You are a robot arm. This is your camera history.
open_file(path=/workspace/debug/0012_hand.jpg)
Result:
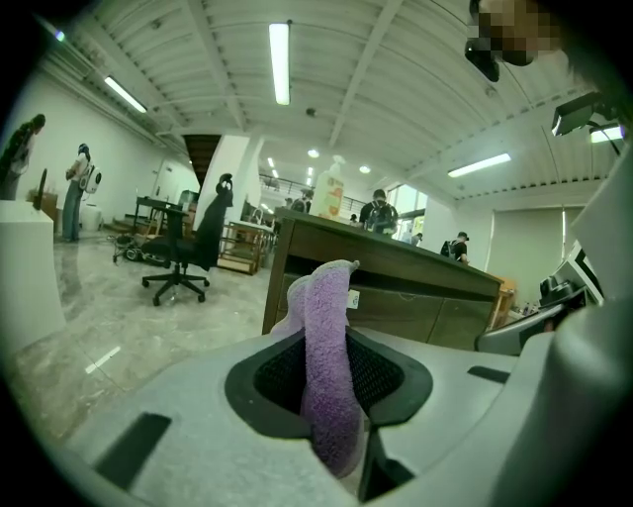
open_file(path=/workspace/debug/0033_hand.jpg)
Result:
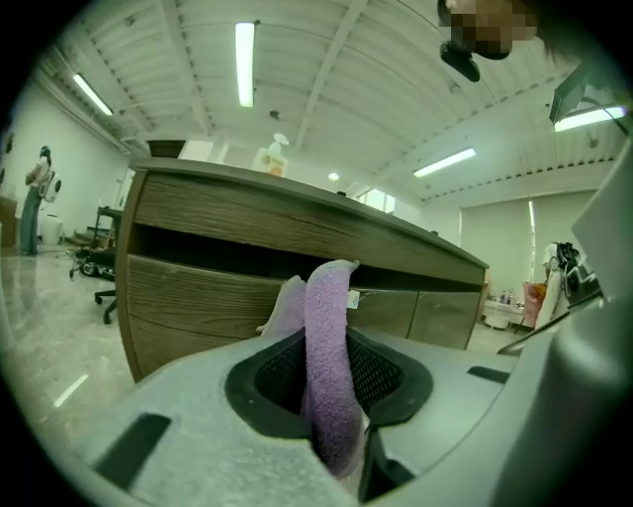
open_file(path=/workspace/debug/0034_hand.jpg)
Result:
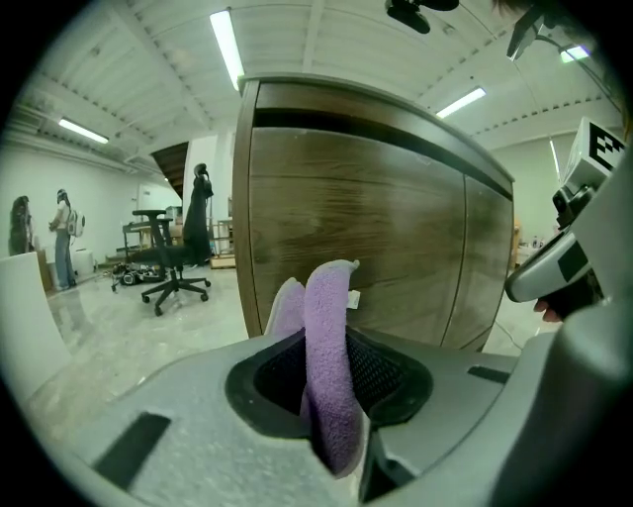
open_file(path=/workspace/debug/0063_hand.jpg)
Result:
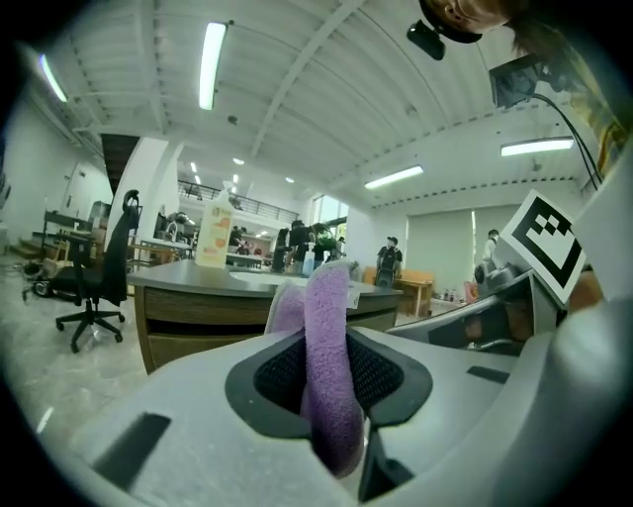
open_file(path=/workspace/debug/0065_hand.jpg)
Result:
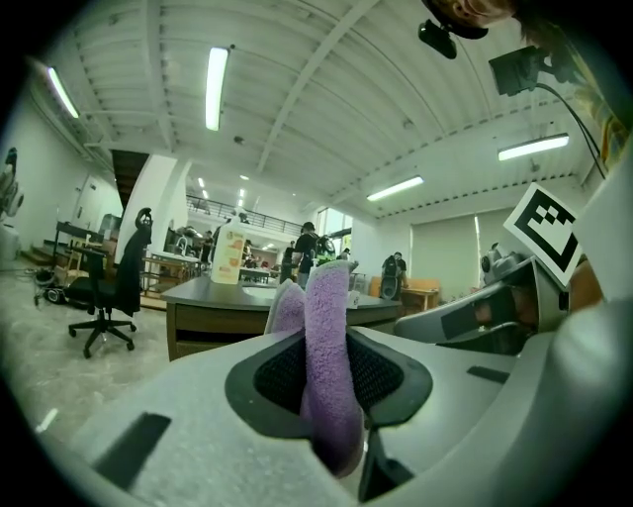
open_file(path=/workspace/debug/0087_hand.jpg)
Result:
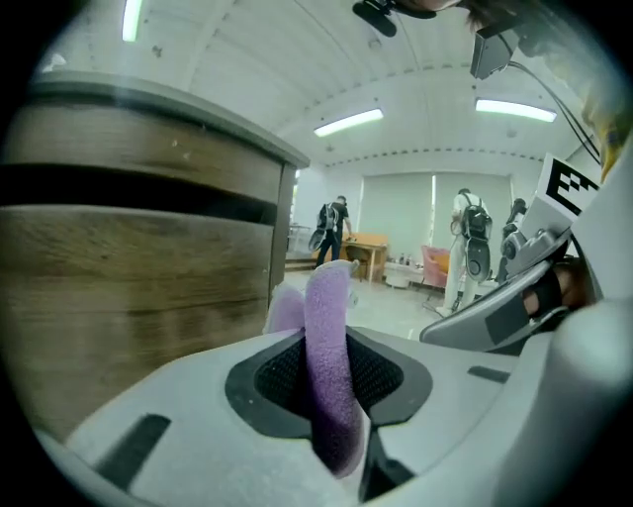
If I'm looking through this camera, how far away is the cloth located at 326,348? It's roughly 76 mm from the lens.
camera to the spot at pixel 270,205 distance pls It's roughly 148 mm from the lens.
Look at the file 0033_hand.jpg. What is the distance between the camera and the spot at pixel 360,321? Roughly 170 mm from the viewpoint.
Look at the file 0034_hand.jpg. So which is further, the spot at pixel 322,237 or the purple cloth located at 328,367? That's the spot at pixel 322,237.
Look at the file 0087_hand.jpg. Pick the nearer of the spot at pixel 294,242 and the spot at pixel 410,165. Looks like the spot at pixel 410,165.
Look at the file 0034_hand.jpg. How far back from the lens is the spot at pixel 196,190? That's 921 mm.
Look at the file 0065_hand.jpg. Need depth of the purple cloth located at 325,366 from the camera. Approximately 76 mm.
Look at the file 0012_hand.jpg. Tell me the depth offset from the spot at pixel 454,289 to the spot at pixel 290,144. 2543 mm, approximately.
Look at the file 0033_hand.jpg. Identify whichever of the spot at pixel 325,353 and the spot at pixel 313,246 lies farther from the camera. The spot at pixel 313,246 is deeper.
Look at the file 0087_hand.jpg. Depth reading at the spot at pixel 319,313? I'd estimate 85 mm.
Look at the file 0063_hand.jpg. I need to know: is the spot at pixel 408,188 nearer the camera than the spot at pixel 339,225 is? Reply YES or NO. YES
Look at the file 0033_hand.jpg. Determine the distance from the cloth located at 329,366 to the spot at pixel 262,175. Somewhere around 157 mm.
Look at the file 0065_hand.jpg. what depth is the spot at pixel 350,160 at Roughly 2450 mm from the viewpoint.
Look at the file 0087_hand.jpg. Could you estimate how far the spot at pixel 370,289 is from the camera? Approximately 2349 mm.
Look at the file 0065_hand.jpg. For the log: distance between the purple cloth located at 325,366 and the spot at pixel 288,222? It comes to 5630 mm.
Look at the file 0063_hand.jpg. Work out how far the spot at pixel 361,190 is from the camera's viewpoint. About 3764 mm.
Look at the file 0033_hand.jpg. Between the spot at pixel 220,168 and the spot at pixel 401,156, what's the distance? I get 3405 mm.
